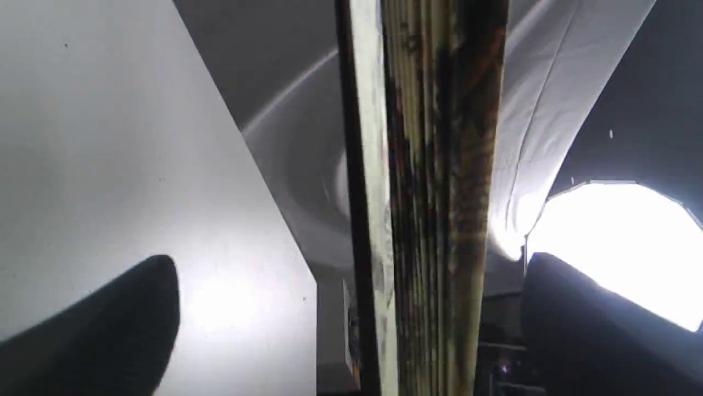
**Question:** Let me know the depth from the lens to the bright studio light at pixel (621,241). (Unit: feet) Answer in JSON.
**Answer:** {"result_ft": 8.9}

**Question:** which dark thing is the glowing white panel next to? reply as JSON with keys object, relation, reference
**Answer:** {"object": "glowing white panel", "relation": "next to", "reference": "right gripper finger"}

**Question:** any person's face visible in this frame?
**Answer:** No, there's no person's face in view.

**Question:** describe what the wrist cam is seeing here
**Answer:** A tall, layered strip with brown, cream and dark bands runs top to bottom between two dark, blurry gripper fingers. Behind it are a pale grey surface with a glare spot on the left and white, sheet-like material. On the right, a very bright white light stands out against a dark background.

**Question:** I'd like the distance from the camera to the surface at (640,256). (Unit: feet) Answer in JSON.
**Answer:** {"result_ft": 8.8}

